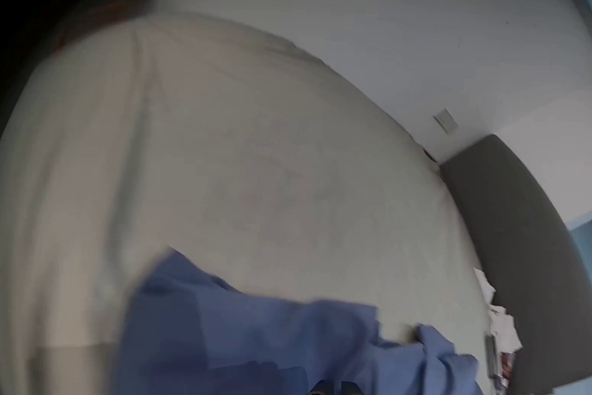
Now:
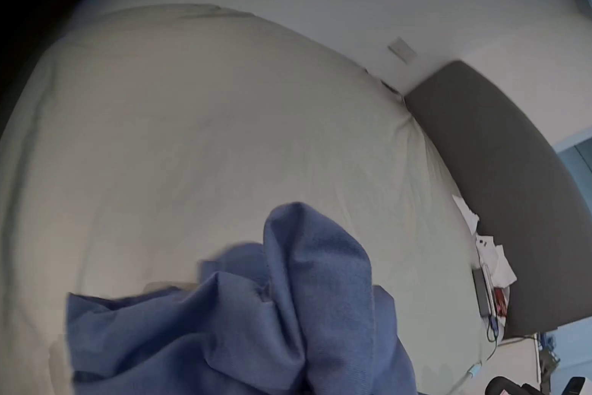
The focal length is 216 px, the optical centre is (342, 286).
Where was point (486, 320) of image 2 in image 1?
[491, 381]
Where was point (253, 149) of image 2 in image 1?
[359, 228]
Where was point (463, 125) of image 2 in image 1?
[489, 200]
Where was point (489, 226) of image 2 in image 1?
[502, 298]
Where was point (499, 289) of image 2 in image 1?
[504, 354]
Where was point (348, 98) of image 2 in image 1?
[405, 173]
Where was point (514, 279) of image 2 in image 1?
[520, 346]
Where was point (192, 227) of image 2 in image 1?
[331, 292]
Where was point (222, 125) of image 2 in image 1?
[336, 198]
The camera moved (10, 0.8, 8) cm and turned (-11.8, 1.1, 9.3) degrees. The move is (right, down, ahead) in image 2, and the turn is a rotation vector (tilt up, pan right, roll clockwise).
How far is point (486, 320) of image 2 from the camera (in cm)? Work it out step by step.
Same point in image 1: (491, 381)
Lens distortion: too large to triangulate
Depth by eye: about 53.1 cm
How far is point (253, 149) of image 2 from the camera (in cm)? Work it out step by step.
Same point in image 1: (359, 228)
Lens distortion: too large to triangulate
Depth by eye: about 19.9 cm
